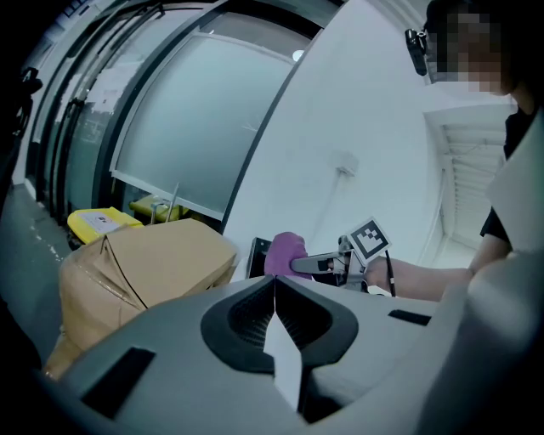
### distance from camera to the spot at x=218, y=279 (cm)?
28.8 centimetres

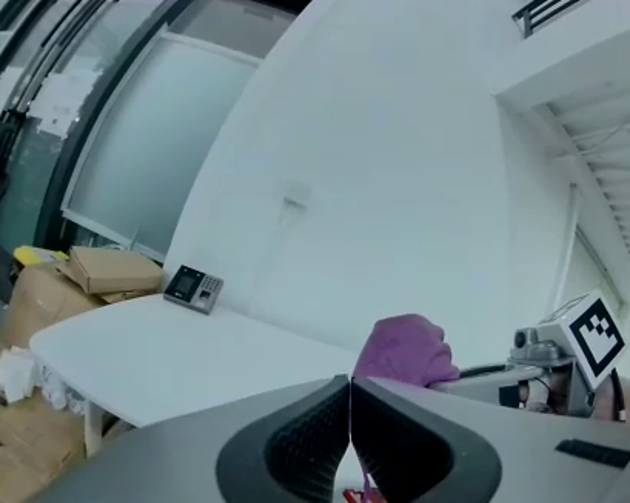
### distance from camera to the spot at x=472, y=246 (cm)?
104.0 centimetres

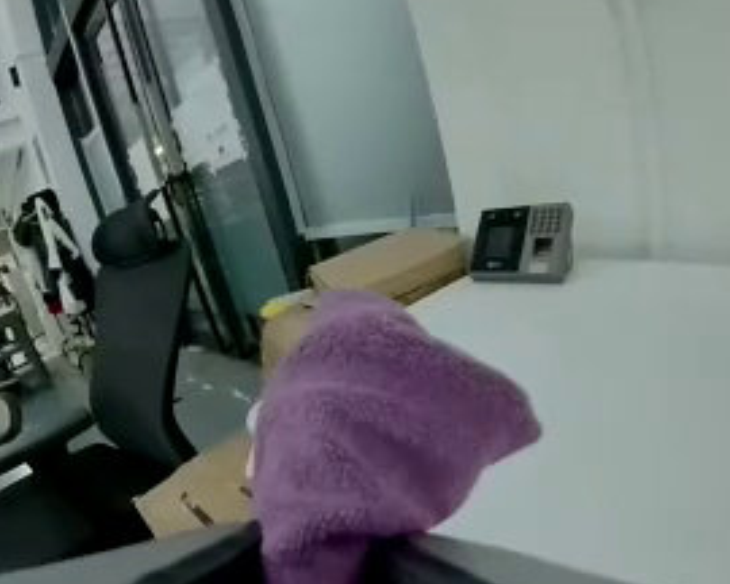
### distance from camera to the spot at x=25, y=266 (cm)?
300.3 centimetres

